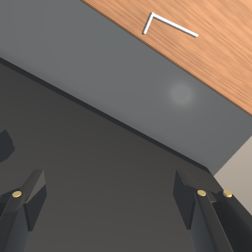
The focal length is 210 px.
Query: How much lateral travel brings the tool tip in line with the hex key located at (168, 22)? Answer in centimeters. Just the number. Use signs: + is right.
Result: +8.0
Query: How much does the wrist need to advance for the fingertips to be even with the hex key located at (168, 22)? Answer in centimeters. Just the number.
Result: 19.5
